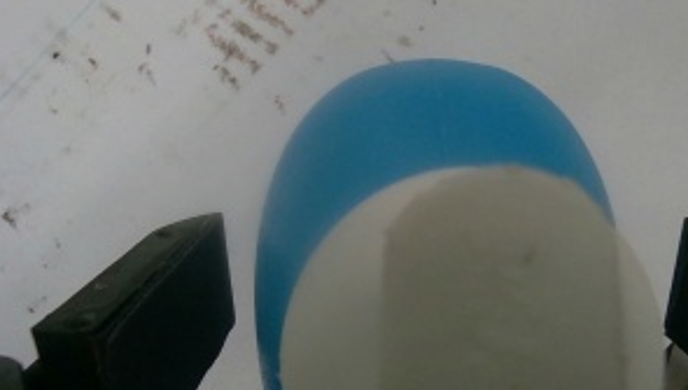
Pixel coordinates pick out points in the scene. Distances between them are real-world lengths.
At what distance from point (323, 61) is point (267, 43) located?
0.027m

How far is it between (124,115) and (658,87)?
0.245 metres

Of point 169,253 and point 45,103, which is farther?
point 45,103

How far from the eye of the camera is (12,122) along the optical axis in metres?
0.246

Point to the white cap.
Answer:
(462,318)

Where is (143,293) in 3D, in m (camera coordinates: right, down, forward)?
(-0.028, 0.014, 0.074)

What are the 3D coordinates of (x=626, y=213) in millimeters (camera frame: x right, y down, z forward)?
(130, 9, 220)

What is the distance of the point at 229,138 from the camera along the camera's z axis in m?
0.237

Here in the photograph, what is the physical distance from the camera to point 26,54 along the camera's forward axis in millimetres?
246

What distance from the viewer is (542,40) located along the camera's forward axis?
22.5 centimetres

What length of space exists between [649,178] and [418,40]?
0.406 ft

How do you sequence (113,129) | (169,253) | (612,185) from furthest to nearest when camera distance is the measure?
(113,129)
(612,185)
(169,253)

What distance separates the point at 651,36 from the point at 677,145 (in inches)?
2.05

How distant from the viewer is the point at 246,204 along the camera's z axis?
23.6cm

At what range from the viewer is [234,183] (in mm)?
237

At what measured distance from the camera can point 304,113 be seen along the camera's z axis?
0.768ft

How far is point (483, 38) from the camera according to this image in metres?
0.227
